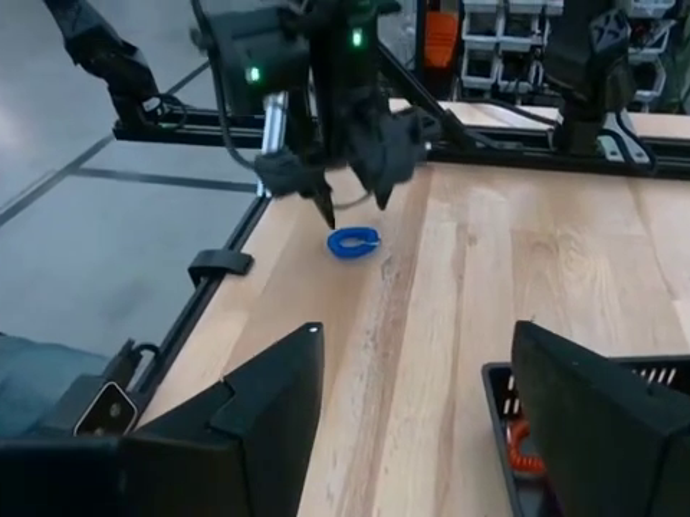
(1) lateral/vertical alignment correction for the black basket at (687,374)
(Unit: meters) Tell me briefly.
Solution: 0.203 m right and 0.126 m down.
(2) how far forward along the gripper's axis is the black basket relative to the finger tips
(Unit: meters) Tell me briefly.
Solution: 0.170 m from the fingertips.
